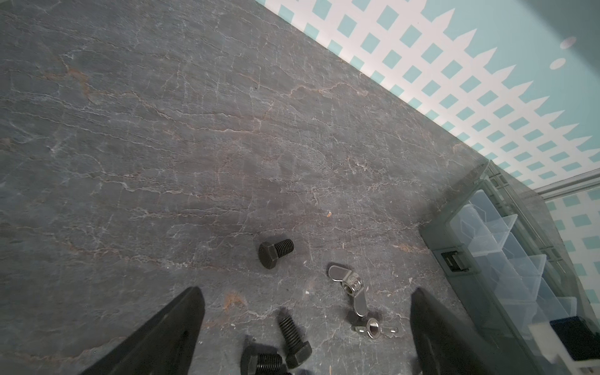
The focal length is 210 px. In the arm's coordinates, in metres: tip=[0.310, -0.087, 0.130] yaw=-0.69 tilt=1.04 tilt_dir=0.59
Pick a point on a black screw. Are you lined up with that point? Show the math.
Black screw: at (272, 362)
Spot straight below the gripper: (243, 303)
Offset right in the picture ~ 0.025 m
Offset up in the picture ~ -0.040 m
Picture right, in the arm's axes = (cos(yaw), sin(yaw)) = (cos(-0.69), sin(-0.69)) = (0.771, -0.637)
Picture up, in the arm's axes = (-sin(yaw), cos(yaw)) = (0.637, 0.771)
Move = offset right * picture right + offset up * picture up = 0.025 * (0.771, -0.637) + (-0.040) * (0.637, 0.771) = (-0.006, -0.047) m
Target = tip + move = (0.310, -0.087) + (-0.006, -0.047) = (0.304, -0.134) m
Length of the move = sqrt((-0.006)**2 + (-0.047)**2) = 0.047 m
Lined up (within 0.02 m)? 0.047 >= 0.02, so no
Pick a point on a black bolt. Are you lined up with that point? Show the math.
Black bolt: at (272, 252)
Spot straight below the gripper: (243, 303)
Offset right in the picture ~ 0.017 m
Offset up in the picture ~ 0.040 m
Picture right, in the arm's axes = (cos(yaw), sin(yaw)) = (cos(-0.69), sin(-0.69)) = (0.771, -0.637)
Picture up, in the arm's axes = (-sin(yaw), cos(yaw)) = (0.637, 0.771)
Move = offset right * picture right + offset up * picture up = 0.017 * (0.771, -0.637) + 0.040 * (0.637, 0.771) = (0.039, 0.020) m
Target = tip + move = (0.310, -0.087) + (0.039, 0.020) = (0.349, -0.067) m
Length of the move = sqrt(0.039**2 + 0.020**2) = 0.044 m
Lined up (within 0.02 m)? 0.044 >= 0.02, so no
